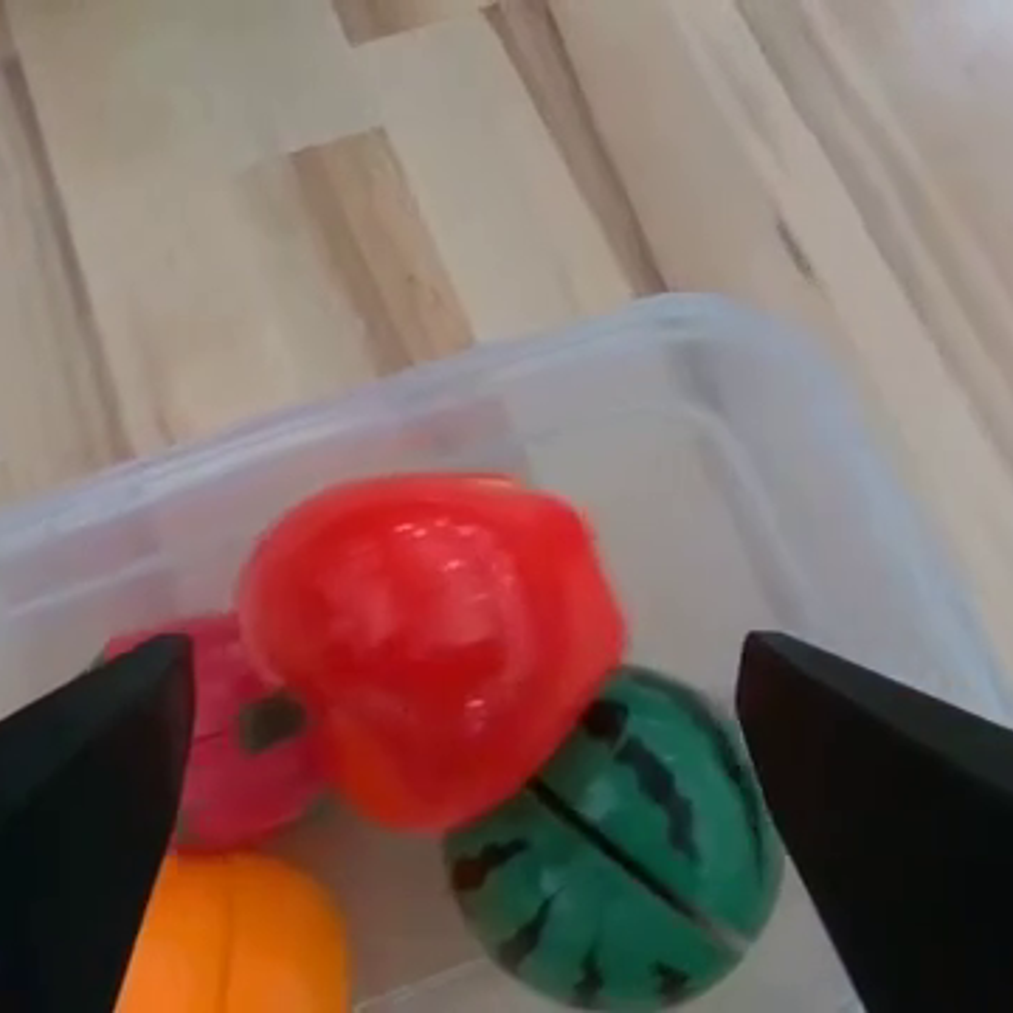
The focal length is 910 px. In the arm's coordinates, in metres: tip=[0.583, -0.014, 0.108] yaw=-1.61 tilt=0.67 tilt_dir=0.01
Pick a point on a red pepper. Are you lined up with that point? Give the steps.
Red pepper: pixel (426, 634)
Where the gripper would land if lowered straight down: (479, 693)
Error right in the picture ≈ -0.007 m
Error up in the picture ≈ 0.008 m
Picture right, in the arm's axes = (cos(yaw), sin(yaw)) = (cos(-1.61), sin(-1.61)) = (-0.039, -0.999)
Picture up, in the arm's axes = (-sin(yaw), cos(yaw)) = (0.999, -0.039)
Move = error right * picture right + error up * picture up = -0.007 * (-0.039, -0.999) + 0.008 * (0.999, -0.039) = (0.008, 0.007) m
New position = tip + move = (0.583, -0.014) + (0.008, 0.007) = (0.591, -0.007) m
Length of the move = sqrt(0.008^2 + 0.007^2) = 0.011 m
Lined up (within 0.02 m)? 0.011 < 0.02, so yes
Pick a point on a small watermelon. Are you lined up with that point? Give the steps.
Small watermelon: pixel (609, 848)
Where the gripper would land if lowered straight down: (479, 693)
Error right in the picture ≈ 0.022 m
Error up in the picture ≈ -0.022 m
Picture right, in the arm's axes = (cos(yaw), sin(yaw)) = (cos(-1.61), sin(-1.61)) = (-0.039, -0.999)
Picture up, in the arm's axes = (-sin(yaw), cos(yaw)) = (0.999, -0.039)
Move = error right * picture right + error up * picture up = 0.022 * (-0.039, -0.999) + (-0.022) * (0.999, -0.039) = (-0.023, -0.021) m
New position = tip + move = (0.583, -0.014) + (-0.023, -0.021) = (0.560, -0.035) m
Length of the move = sqrt((-0.023)^2 + (-0.021)^2) = 0.031 m
Lined up (within 0.02 m)? 0.031 >= 0.02, so no
